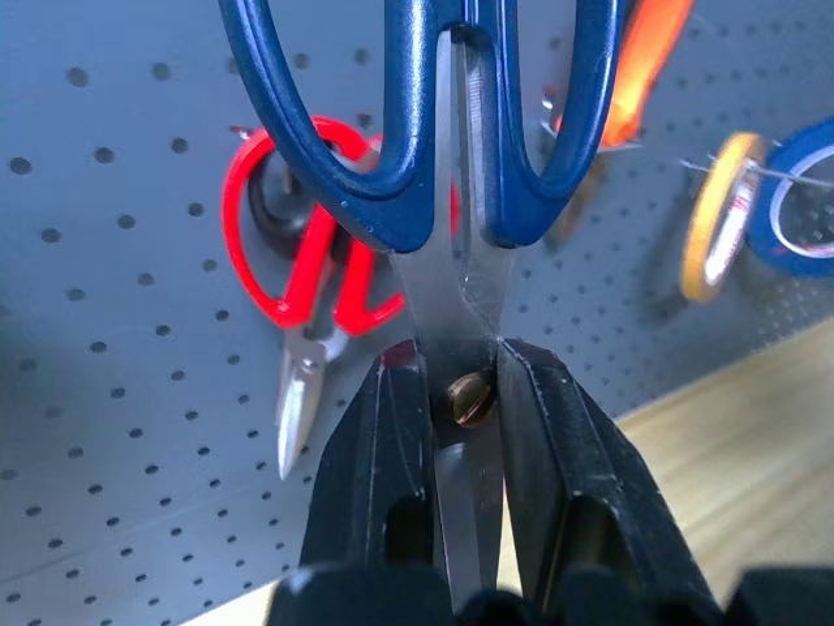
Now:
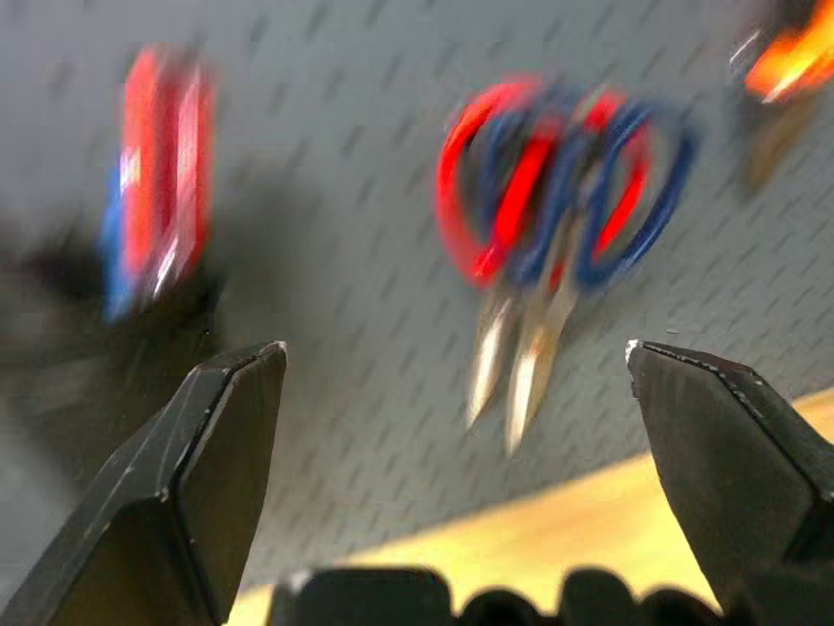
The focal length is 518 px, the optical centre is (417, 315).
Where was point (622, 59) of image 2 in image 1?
hidden
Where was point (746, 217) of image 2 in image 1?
[549, 267]
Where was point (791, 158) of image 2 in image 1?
[588, 216]
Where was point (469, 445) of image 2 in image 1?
[271, 498]
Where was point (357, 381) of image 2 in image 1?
[127, 436]
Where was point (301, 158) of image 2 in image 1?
[36, 167]
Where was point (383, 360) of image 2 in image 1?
[161, 411]
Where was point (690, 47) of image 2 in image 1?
hidden
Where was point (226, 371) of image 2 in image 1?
on the gripper
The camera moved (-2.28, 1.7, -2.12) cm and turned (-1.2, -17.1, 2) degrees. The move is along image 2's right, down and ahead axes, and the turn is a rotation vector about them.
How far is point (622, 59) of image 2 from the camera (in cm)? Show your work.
In image 1: hidden, so can't triangulate
Estimated depth ≈ 22.4 cm
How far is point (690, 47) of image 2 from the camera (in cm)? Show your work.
In image 1: hidden, so can't triangulate
Estimated depth ≈ 22.9 cm
